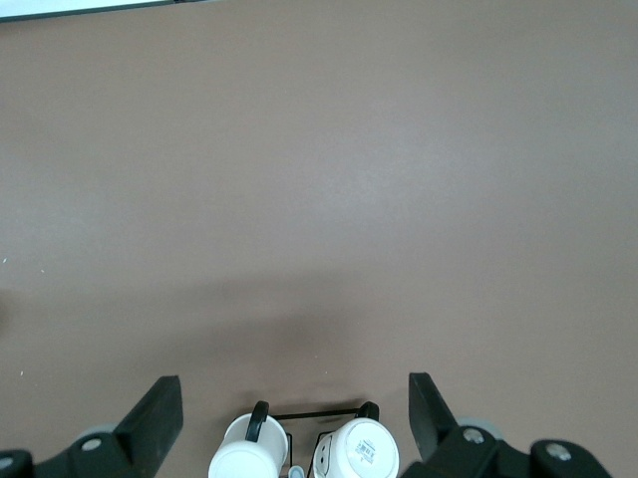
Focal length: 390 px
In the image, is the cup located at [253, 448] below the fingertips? Yes.
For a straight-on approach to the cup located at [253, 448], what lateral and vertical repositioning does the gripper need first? 7.2 cm to the left, then 24.0 cm down.
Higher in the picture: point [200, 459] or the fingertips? The fingertips.
